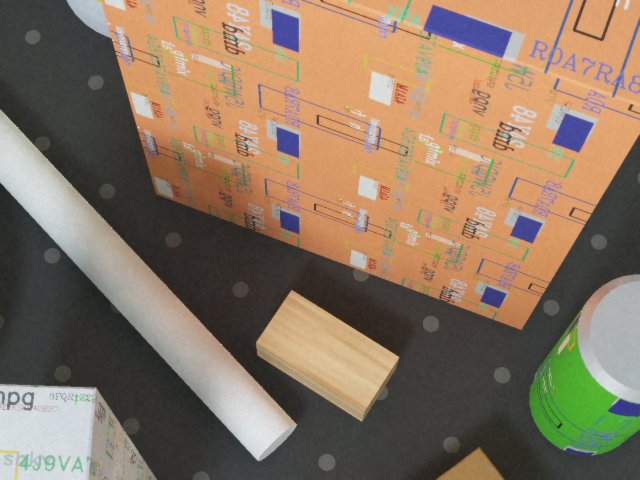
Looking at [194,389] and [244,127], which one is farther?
[194,389]

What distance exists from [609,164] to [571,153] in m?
0.013

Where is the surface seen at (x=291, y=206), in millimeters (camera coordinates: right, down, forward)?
(-13, -15, 658)

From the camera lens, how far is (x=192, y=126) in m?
0.608

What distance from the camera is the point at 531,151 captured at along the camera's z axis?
0.501 metres

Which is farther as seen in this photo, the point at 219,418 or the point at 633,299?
the point at 219,418

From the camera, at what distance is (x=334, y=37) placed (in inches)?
18.72

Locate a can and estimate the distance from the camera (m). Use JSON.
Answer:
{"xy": [593, 374], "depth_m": 0.563}

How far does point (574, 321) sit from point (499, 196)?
0.071 meters

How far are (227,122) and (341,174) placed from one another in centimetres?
5.2

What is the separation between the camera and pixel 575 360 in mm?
576

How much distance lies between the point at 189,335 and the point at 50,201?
96 mm

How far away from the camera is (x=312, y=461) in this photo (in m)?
0.681

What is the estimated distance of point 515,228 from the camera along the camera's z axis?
1.891ft

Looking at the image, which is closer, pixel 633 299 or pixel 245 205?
pixel 633 299

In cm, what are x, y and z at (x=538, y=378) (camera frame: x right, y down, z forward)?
(10.2, 6.4, 66.4)

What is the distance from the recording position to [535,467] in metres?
0.682

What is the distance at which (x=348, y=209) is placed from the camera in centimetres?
63.2
